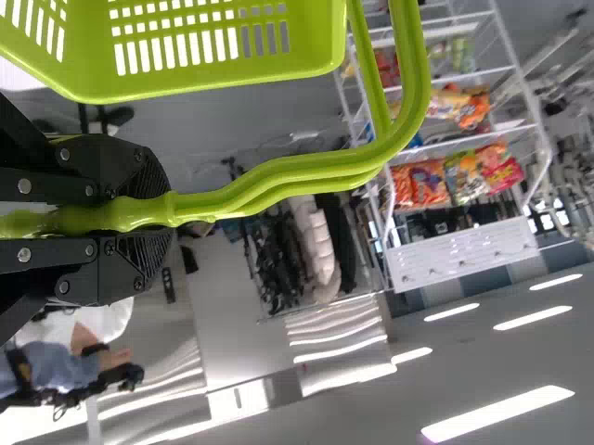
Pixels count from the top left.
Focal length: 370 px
<question>distance camera the white rack at [464, 254]</question>
<answer>Close to 1.62 meters.</answer>
<question>distance camera the point at [421, 175]</question>
<answer>Close to 1.62 meters.</answer>
<question>distance camera the point at [466, 356]</question>
<answer>Close to 4.64 meters.</answer>
<question>distance camera the point at [545, 184]</question>
<answer>Close to 3.41 meters.</answer>
